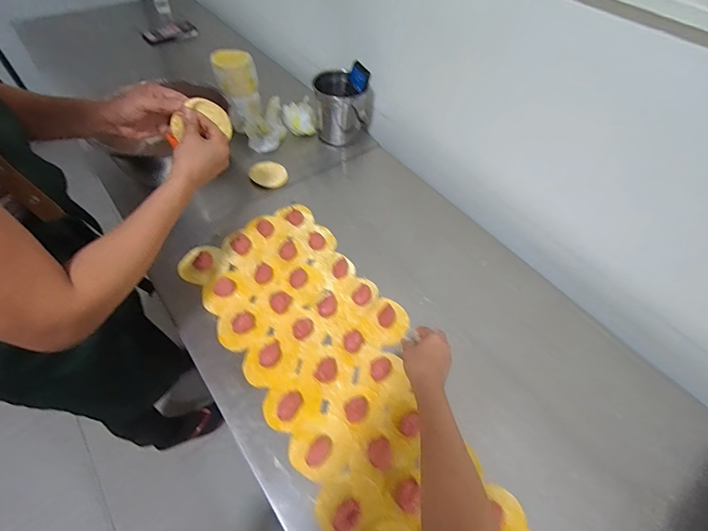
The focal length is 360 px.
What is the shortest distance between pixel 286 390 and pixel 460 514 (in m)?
0.307

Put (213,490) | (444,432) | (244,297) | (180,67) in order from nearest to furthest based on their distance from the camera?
(444,432) → (244,297) → (213,490) → (180,67)

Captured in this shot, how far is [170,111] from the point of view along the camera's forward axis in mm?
550

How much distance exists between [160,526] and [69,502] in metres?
0.310

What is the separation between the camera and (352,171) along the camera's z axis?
0.886m

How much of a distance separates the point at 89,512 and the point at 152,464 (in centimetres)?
20.9

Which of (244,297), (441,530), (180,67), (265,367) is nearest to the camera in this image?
(441,530)

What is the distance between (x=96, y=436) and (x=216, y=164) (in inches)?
46.52

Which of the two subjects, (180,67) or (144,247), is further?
(180,67)

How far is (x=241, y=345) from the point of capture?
0.586 meters

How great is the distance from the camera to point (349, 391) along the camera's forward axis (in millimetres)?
555

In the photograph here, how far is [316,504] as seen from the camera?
0.463 metres

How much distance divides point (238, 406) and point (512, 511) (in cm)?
39.9

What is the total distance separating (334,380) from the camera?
564 millimetres

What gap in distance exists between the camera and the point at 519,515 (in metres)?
0.469

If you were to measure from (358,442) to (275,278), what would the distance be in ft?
1.012

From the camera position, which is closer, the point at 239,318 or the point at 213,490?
the point at 239,318

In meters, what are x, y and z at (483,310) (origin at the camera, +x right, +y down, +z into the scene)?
(0.295, 0.104, 0.833)

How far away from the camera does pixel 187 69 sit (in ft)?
4.168

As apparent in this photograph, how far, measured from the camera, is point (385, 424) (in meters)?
0.530

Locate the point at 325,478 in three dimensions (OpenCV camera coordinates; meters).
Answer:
(-0.038, 0.281, 0.481)

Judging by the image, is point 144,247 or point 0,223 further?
point 144,247

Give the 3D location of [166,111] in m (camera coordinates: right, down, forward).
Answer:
(-0.283, -0.232, 0.550)
